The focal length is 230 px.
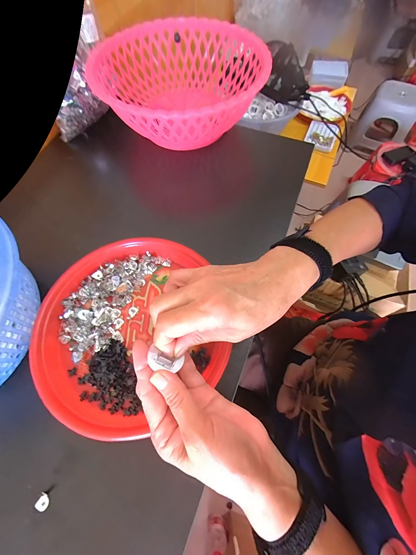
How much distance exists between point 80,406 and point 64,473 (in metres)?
0.069

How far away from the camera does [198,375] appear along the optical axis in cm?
22.7

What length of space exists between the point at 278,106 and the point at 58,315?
856 millimetres

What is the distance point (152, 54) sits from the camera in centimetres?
47.2

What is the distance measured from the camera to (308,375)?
33.0 centimetres

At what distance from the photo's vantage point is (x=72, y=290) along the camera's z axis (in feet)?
1.047

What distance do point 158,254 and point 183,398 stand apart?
0.217m

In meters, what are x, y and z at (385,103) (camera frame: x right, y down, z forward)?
(1.125, -1.104, 1.440)

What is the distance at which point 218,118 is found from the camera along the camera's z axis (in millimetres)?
357

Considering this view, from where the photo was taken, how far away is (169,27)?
454 millimetres

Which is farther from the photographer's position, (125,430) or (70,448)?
(70,448)

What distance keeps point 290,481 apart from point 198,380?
0.350 ft

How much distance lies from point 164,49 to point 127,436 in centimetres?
68.4

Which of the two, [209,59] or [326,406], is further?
[209,59]

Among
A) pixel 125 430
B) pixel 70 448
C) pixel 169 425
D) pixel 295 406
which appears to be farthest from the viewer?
pixel 295 406

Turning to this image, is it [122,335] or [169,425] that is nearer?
[169,425]

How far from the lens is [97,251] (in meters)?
0.326

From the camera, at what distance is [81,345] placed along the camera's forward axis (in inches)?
11.43

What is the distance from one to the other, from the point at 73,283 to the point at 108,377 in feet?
0.459

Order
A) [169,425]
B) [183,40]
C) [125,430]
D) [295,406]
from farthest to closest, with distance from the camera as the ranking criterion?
[183,40], [295,406], [125,430], [169,425]

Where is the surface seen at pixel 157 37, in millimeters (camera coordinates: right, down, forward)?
(-103, -485, 459)

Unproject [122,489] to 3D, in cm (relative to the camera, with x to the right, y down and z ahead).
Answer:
(-9.4, 23.5, 25.2)

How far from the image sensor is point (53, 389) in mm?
254
